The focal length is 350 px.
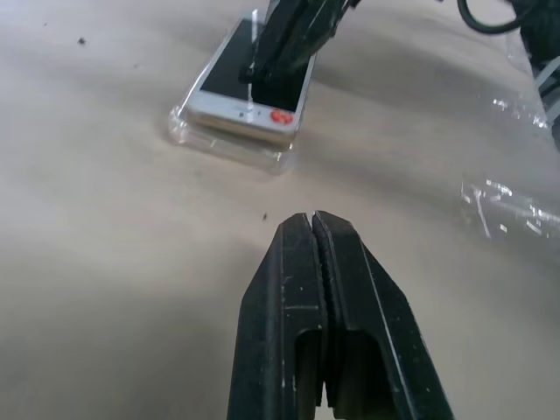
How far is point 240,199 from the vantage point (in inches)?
5.70

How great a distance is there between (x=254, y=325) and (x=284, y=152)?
115mm

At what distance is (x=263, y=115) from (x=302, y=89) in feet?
0.103

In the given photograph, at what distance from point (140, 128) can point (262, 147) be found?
5.7 centimetres

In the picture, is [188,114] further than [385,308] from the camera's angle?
Yes

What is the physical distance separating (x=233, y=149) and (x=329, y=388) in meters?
0.119

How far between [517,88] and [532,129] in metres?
0.054

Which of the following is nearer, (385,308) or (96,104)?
(385,308)

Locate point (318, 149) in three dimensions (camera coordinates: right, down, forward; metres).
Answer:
(0.020, -0.032, 0.176)

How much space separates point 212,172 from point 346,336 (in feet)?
0.356

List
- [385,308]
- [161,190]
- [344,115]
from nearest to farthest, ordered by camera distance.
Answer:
[385,308], [161,190], [344,115]

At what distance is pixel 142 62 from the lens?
193 millimetres

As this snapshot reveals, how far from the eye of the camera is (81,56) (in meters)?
0.185

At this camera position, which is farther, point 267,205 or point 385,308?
point 267,205

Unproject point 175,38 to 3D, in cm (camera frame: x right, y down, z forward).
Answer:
(-6.7, -11.0, 21.8)

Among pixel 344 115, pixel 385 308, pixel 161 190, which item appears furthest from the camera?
pixel 344 115

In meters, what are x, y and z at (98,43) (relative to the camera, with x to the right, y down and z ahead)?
(-0.105, -0.097, 0.197)

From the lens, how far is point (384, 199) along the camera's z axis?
0.163 meters

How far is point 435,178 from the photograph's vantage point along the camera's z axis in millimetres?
180

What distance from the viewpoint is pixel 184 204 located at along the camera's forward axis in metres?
0.136

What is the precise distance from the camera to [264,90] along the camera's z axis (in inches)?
6.78

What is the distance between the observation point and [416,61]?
25.7cm

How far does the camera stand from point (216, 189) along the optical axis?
14.5 cm
